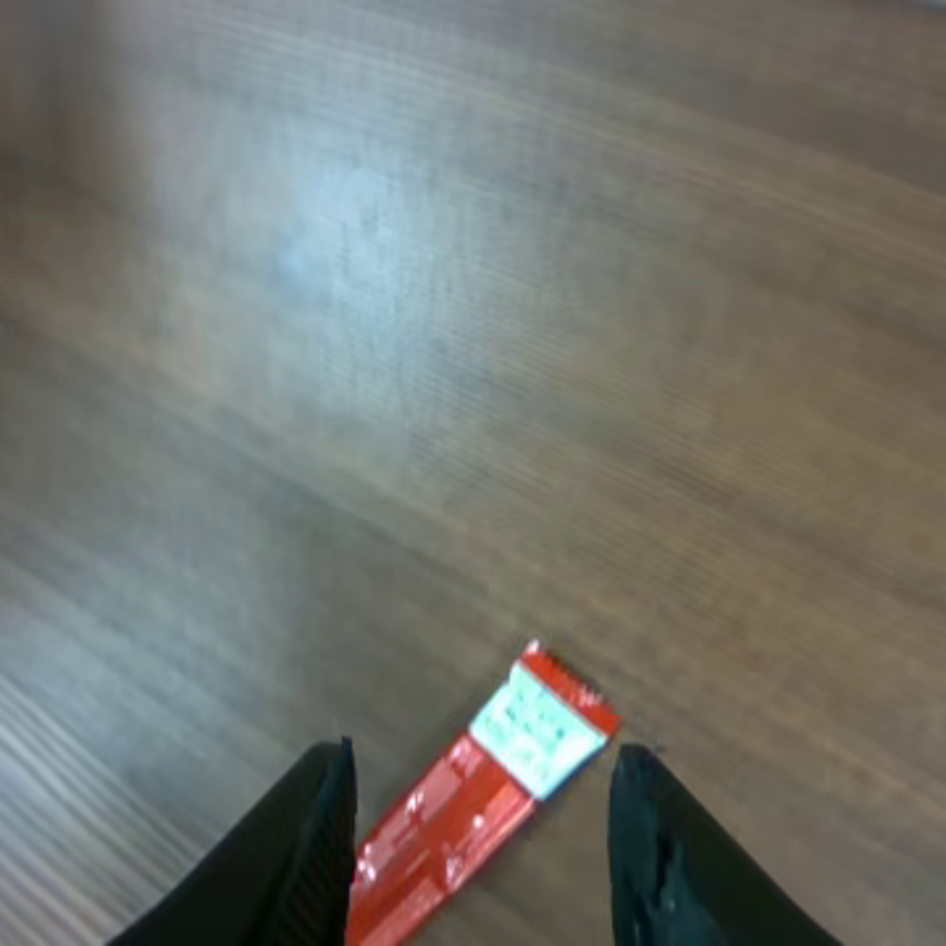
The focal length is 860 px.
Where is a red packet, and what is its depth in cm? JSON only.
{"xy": [545, 723], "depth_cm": 24.4}
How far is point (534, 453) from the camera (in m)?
0.254
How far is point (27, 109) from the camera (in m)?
0.325
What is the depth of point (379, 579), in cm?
26.7
